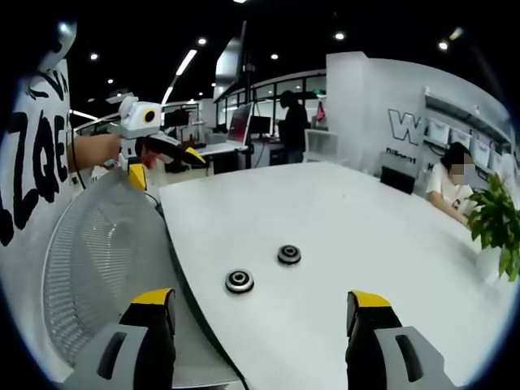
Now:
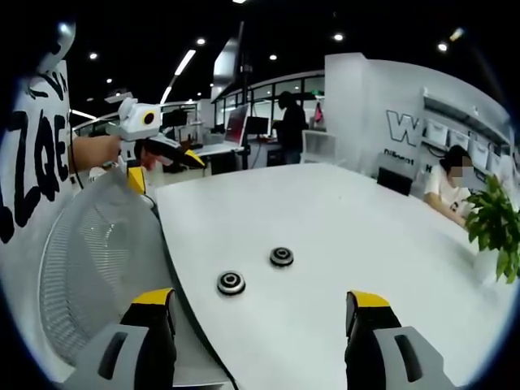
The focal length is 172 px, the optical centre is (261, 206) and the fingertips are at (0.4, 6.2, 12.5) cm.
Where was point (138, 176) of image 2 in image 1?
[139, 173]
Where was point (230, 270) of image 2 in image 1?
[238, 269]
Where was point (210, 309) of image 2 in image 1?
[218, 307]
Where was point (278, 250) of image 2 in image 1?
[285, 248]
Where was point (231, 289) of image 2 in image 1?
[240, 287]
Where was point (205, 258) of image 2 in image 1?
[211, 257]
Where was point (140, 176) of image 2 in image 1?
[141, 173]
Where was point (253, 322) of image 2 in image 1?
[262, 321]
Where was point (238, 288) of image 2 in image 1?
[247, 286]
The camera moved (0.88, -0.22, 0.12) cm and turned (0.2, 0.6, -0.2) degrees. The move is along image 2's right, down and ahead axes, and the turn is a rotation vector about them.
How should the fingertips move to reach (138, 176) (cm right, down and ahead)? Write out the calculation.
In image 1: (139, 173)
Lens distortion: too large to triangulate
Depth by eye ≈ 21.7 cm
Right of the camera ≈ -19.4 cm
Down from the camera ≈ -4.7 cm
From the fingertips = (right, down, depth) - fingertips = (-19.4, -4.7, 21.7) - (0.4, 6.2, 12.5) = (-19.8, -10.9, 9.2) cm
Between the fingers? no
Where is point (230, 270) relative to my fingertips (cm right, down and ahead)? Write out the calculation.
In image 1: (238, 269)
Lens distortion: small
With the camera's turn undone = (238, 269) rotated by (-0.2, -0.6, 0.2) degrees = (236, 270)
Disparity in x = 236 - 230 = 6 px, too small to triangulate
Depth by eye ≈ 25.5 cm
Right of the camera ≈ -5.0 cm
Down from the camera ≈ 10.1 cm
From the fingertips = (right, down, depth) - fingertips = (-5.0, 10.1, 25.5) - (0.4, 6.2, 12.5) = (-5.4, 3.9, 13.0) cm
Between the fingers? no
